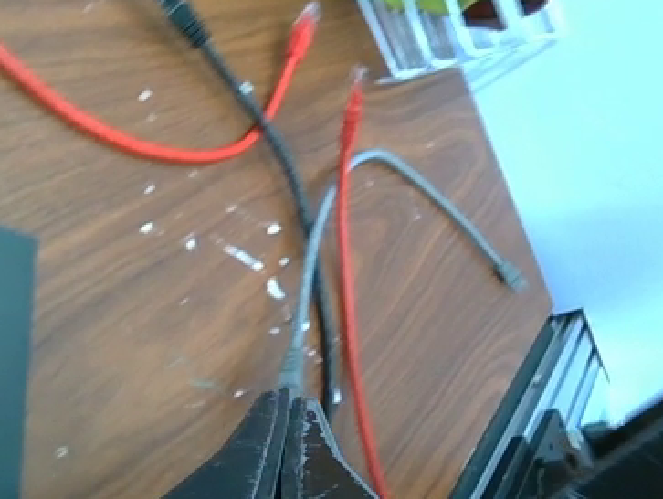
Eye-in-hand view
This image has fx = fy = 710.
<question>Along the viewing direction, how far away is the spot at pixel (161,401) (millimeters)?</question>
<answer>292 mm</answer>
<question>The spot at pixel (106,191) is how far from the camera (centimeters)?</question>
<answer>30.3 cm</answer>
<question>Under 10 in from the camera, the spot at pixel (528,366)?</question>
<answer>No</answer>
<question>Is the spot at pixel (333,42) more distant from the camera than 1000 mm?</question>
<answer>No</answer>
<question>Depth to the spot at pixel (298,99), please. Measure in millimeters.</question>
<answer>452 mm</answer>
